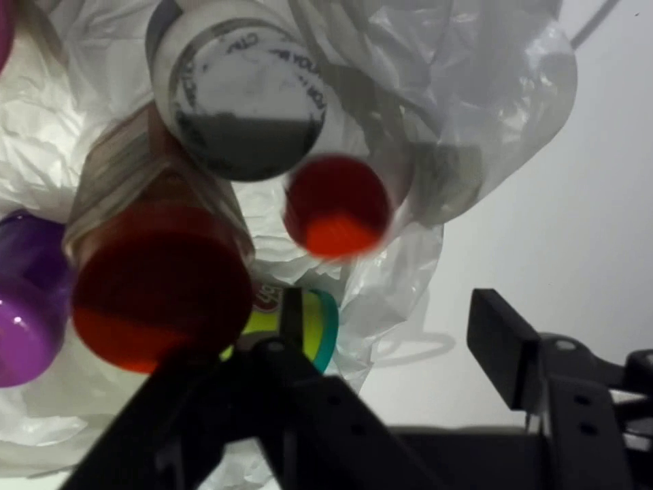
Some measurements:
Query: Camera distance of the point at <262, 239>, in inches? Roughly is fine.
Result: 9 inches
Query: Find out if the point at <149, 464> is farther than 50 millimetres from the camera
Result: yep
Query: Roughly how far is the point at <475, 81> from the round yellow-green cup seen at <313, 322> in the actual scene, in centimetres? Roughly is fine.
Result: 12 centimetres
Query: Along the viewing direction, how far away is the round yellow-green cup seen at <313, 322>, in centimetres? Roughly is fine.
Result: 23 centimetres
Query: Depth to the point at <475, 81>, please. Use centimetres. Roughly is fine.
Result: 18 centimetres
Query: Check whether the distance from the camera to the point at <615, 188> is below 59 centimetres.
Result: yep
